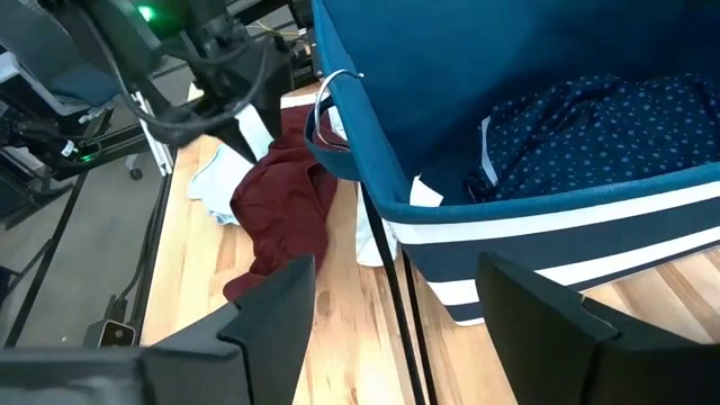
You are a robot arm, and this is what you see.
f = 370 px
Camera-to-navy white-dotted cloth at pixel (x=585, y=124) range, in m?
0.359
Camera-to-spot at pixel (x=257, y=303) range, in m?
0.072
Camera-to-spot at pixel (x=551, y=183) range, in m?
0.347
Camera-to-spot at pixel (x=645, y=379) range, in m?
0.050
Camera-to-spot at pixel (x=326, y=77) range, in m?
0.228
Camera-to-spot at pixel (x=597, y=221) range, in m?
0.160
